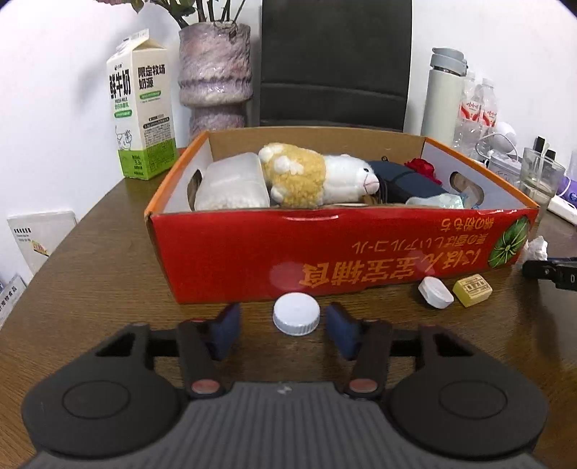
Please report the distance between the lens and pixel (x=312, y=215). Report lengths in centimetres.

14.3 cm

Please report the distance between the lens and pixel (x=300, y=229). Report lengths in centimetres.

14.6 cm

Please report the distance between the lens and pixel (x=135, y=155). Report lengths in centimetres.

34.4 cm

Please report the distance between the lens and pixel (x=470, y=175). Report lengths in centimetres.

27.1 cm

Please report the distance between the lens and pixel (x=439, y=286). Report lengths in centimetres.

17.6 cm

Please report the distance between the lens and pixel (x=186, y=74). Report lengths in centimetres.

35.7 cm

